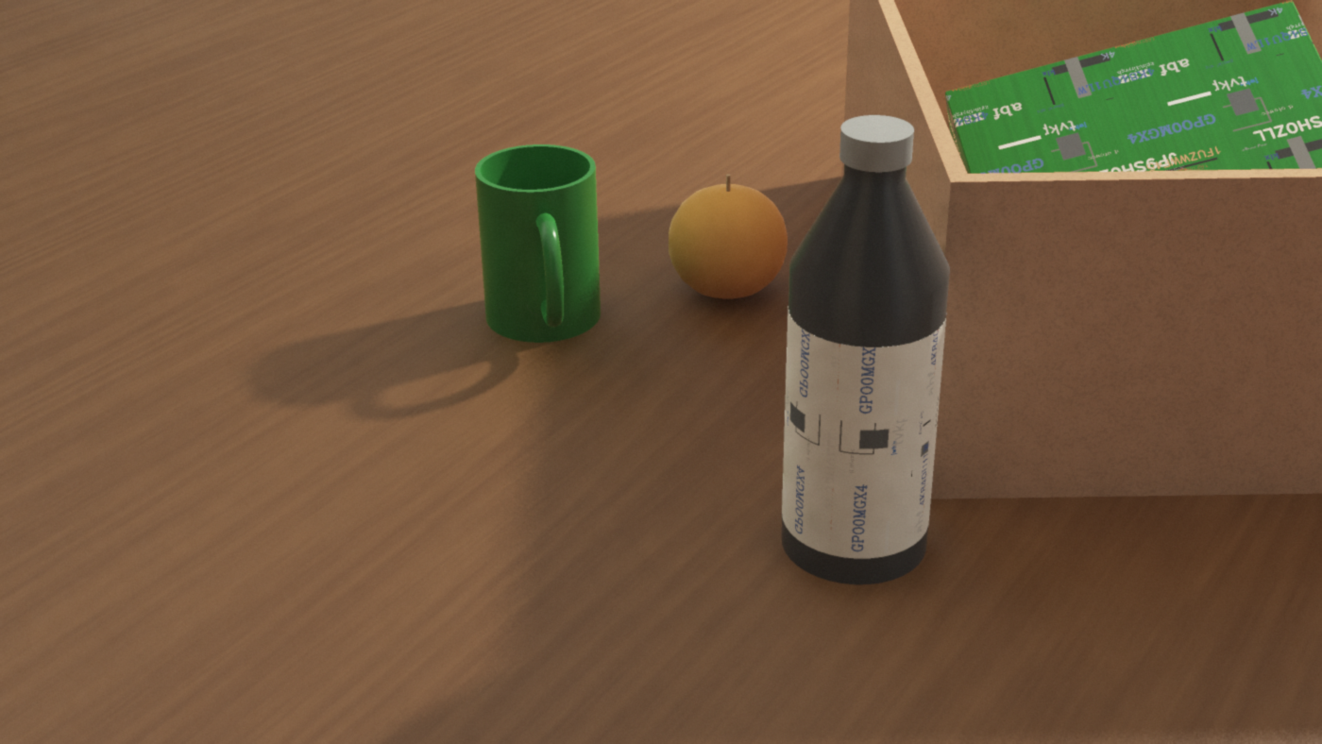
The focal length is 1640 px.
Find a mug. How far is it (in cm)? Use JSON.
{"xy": [539, 242], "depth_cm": 92.1}
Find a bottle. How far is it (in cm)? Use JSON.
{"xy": [864, 368], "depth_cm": 69.5}
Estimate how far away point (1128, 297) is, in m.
0.755
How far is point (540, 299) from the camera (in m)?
0.939
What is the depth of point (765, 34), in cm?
142.5
